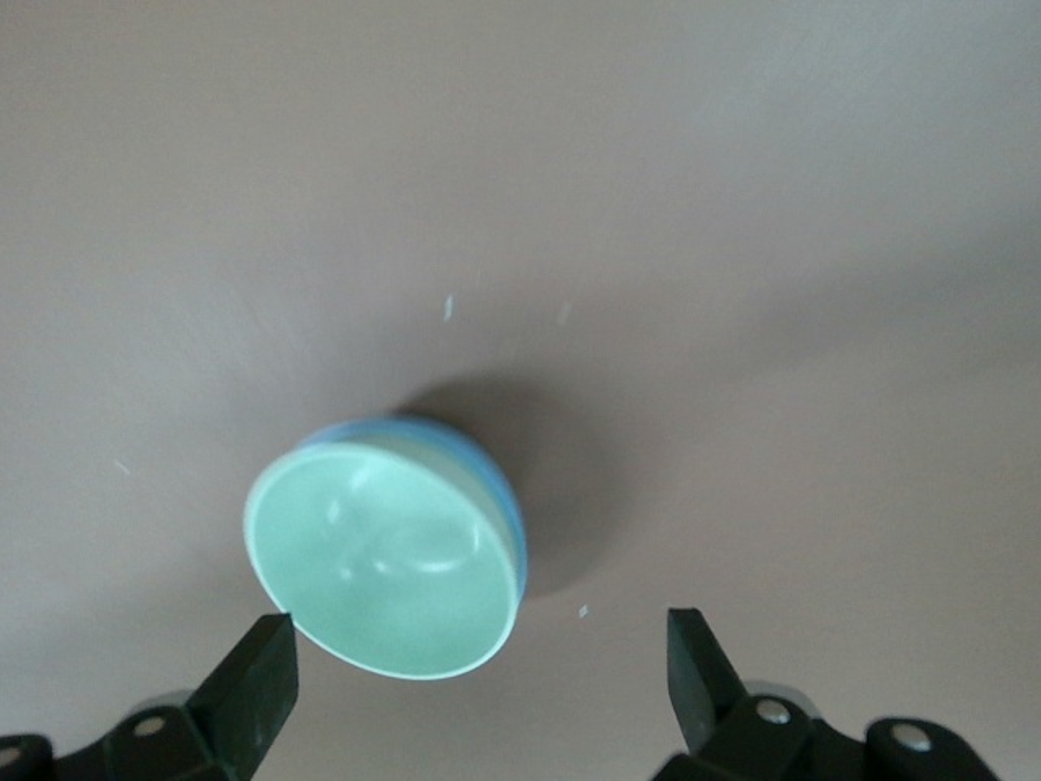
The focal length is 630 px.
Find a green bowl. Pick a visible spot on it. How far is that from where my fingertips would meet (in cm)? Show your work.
Where the fingertips would meet: pixel (483, 622), depth: about 16.4 cm
Green bowl: pixel (387, 563), depth: about 33.3 cm
Ahead = object depth - fingertip depth = 33.3 - 16.4 = 16.9 cm
Right of the fingertips: about -6.2 cm
Down from the fingertips: about 3.1 cm
Distance = sqrt(ahead^2 + right^2 + down^2) = sqrt(16.9^2 + (-6.2)^2 + 3.1^2) = 18.3 cm
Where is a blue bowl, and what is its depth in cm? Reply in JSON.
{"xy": [501, 484], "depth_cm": 29.8}
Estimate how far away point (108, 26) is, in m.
0.299
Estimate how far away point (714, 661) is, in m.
0.121
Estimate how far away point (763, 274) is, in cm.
28.1
